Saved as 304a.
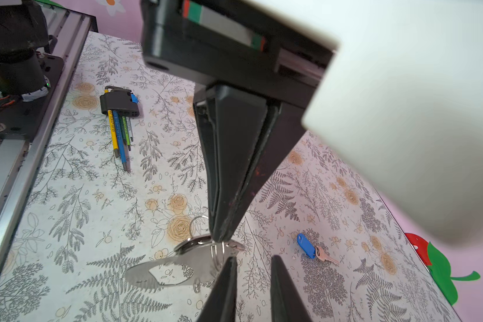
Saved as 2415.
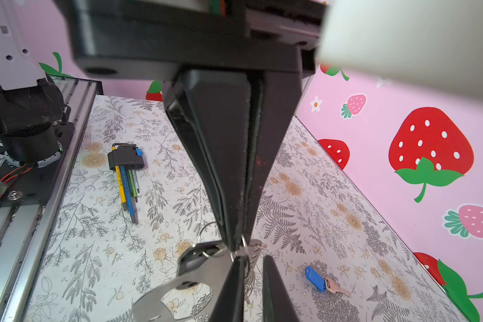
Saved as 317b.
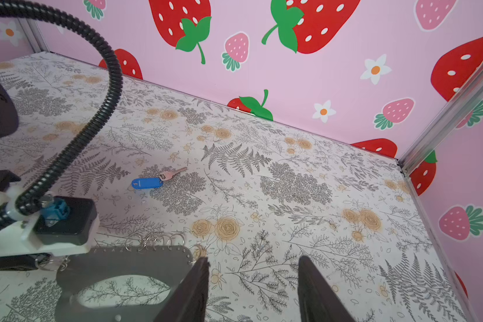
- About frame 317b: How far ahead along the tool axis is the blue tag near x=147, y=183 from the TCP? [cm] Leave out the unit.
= 22.5
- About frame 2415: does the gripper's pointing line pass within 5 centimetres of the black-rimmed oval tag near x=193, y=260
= yes
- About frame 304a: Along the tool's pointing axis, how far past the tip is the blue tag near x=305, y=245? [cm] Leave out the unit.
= 18.7
